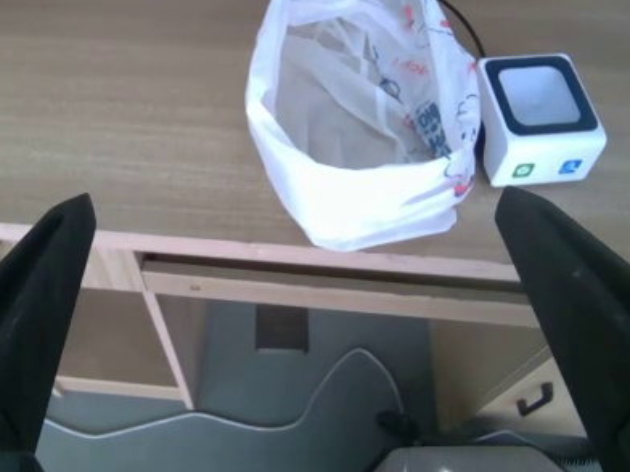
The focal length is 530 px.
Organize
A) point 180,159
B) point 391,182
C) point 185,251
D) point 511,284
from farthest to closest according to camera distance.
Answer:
point 511,284 → point 180,159 → point 185,251 → point 391,182

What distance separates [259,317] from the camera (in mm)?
1165

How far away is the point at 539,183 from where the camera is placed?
1.721 feet

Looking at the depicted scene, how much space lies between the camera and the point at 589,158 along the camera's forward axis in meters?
0.51

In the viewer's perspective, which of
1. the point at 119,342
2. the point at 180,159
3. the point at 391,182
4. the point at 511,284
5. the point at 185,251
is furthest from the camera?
the point at 119,342

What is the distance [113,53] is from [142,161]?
167mm

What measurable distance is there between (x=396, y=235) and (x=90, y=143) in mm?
298

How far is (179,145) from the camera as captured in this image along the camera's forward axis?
50.6cm

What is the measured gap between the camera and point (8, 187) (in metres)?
0.46

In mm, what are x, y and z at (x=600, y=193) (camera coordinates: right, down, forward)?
(260, -39, 535)

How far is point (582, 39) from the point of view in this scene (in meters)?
0.67

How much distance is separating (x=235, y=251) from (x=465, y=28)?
0.41m

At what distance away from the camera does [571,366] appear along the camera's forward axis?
0.11m

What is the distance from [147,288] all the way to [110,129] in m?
0.17

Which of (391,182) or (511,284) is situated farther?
(511,284)

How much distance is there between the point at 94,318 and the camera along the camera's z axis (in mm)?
985

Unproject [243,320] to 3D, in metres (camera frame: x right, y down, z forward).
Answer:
(-0.159, 0.185, 1.155)

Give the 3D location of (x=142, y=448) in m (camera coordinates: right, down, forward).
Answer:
(-0.329, 0.406, 0.985)

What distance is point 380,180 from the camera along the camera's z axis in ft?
1.24

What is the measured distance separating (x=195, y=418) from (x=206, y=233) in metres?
0.69

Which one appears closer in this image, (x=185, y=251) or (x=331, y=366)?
(x=185, y=251)

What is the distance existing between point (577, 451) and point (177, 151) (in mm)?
990

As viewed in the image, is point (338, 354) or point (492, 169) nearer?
point (492, 169)
